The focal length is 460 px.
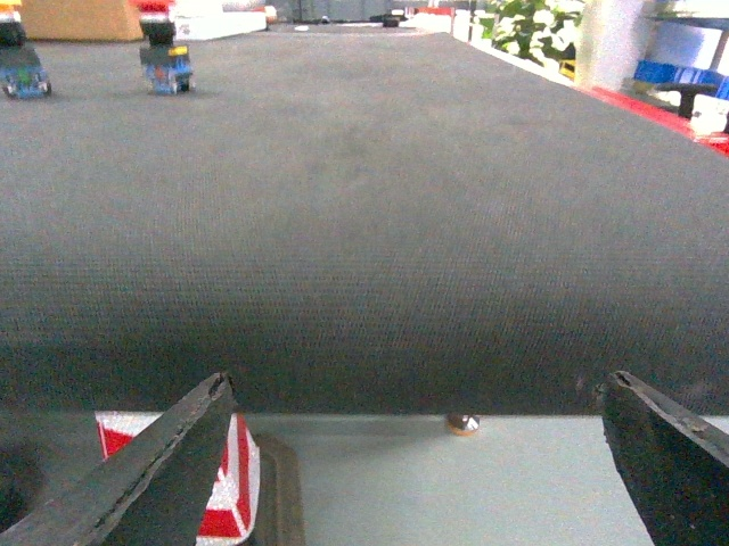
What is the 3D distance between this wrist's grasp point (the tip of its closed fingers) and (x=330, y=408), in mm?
92

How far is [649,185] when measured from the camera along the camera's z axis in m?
0.253

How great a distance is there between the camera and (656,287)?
18.4cm

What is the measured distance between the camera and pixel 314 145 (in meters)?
0.315

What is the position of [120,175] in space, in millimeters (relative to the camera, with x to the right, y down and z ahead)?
(-142, -61, 258)

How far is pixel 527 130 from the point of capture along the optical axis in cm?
36.0

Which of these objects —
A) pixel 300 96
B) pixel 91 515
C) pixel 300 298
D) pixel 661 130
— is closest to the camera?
pixel 91 515

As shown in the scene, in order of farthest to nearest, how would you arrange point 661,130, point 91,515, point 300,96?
point 300,96, point 661,130, point 91,515

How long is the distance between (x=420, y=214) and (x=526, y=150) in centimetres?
13.3

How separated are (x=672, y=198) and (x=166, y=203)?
26.0 centimetres

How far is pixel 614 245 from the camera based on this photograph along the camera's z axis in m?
0.198

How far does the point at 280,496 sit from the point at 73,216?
75.2cm

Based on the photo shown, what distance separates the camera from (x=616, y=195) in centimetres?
24.1

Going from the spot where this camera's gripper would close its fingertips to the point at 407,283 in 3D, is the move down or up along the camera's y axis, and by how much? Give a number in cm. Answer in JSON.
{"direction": "up", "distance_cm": 2.3}

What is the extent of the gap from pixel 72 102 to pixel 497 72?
52.0cm

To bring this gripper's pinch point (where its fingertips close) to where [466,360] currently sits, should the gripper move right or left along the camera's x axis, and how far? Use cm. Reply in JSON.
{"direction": "right", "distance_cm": 2.8}

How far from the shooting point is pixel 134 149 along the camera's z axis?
11.87 inches

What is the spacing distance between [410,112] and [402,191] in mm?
198

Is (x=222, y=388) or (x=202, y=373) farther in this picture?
(x=202, y=373)

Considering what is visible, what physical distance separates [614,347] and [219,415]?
0.153 metres

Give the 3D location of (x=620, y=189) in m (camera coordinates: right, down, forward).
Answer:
(0.135, -0.051, 0.247)

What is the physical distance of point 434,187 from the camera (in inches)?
9.82

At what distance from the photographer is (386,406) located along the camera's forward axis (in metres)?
0.187

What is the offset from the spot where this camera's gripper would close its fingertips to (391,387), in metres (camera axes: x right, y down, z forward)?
(-0.001, 0.018, 0.080)

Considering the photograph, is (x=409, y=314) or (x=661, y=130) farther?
(x=661, y=130)

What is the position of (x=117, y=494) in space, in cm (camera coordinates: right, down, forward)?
(-3.6, 3.0, 6.5)

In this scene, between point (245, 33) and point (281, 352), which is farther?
point (245, 33)
